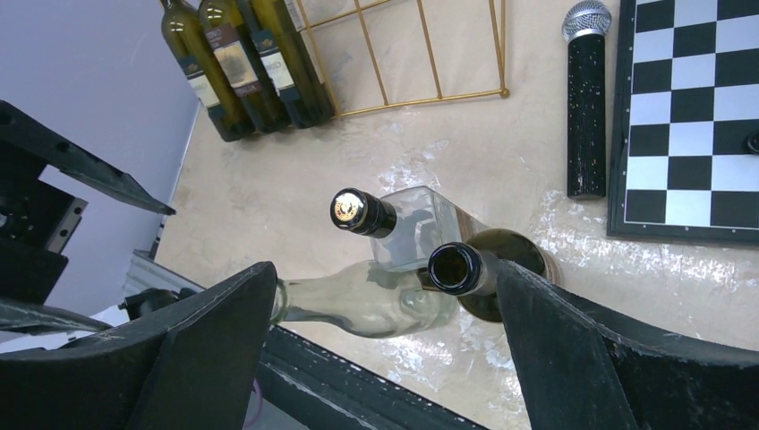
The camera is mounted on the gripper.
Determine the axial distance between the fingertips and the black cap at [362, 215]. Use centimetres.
About 9.5 centimetres along the axis.
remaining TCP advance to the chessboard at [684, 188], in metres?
The chessboard at [684, 188]: 0.205 metres.
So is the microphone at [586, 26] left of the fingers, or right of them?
For the microphone at [586, 26], it's right.
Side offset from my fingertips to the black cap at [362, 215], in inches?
0.6 inches left.
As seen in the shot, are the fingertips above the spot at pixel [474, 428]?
Yes.
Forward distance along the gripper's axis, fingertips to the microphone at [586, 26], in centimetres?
That'd be 37.3 centimetres.
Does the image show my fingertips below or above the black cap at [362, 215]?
In the image, the fingertips are below the black cap at [362, 215].
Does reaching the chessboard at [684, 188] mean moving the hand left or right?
Right, as far as I can tell.
